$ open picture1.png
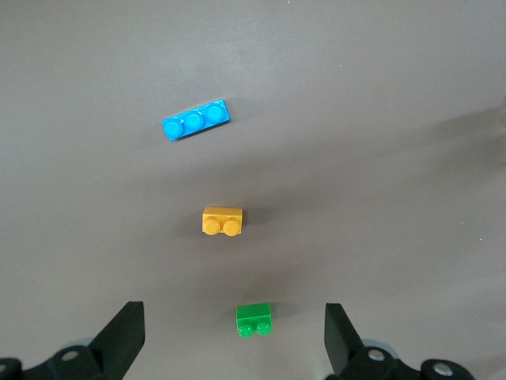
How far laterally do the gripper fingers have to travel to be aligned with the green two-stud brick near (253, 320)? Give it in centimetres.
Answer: right: 0.6 cm
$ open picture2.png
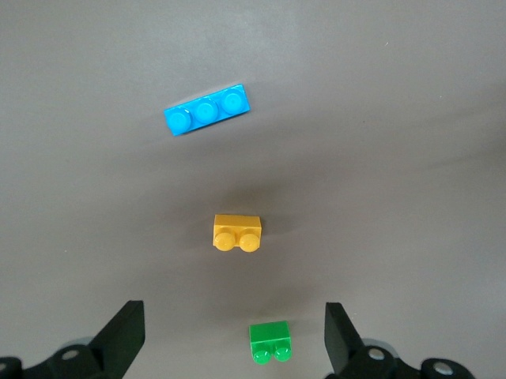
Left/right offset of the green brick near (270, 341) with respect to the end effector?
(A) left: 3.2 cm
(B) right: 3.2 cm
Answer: B
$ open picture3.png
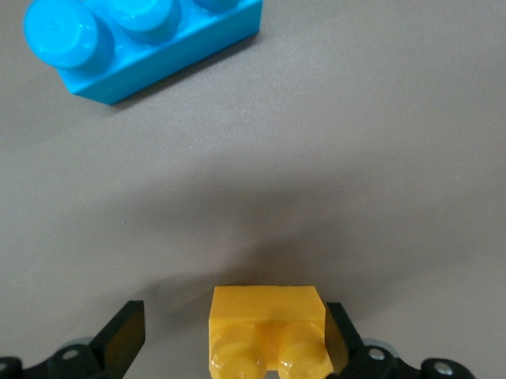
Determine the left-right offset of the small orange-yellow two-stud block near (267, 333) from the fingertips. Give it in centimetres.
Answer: right: 1.6 cm
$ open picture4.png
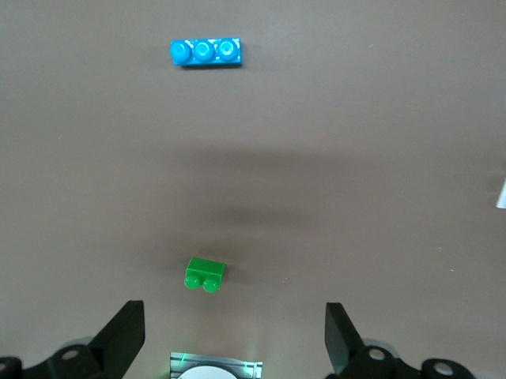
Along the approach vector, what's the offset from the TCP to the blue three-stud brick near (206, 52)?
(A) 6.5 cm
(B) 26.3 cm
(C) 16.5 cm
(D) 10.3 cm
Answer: B
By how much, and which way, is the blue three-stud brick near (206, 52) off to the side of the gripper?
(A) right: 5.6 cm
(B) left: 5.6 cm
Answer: B
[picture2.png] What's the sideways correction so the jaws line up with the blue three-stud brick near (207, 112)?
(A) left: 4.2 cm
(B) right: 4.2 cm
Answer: A
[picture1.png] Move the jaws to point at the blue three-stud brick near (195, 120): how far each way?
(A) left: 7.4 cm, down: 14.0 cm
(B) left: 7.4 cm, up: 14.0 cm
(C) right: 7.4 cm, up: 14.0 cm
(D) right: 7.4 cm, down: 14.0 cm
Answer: B
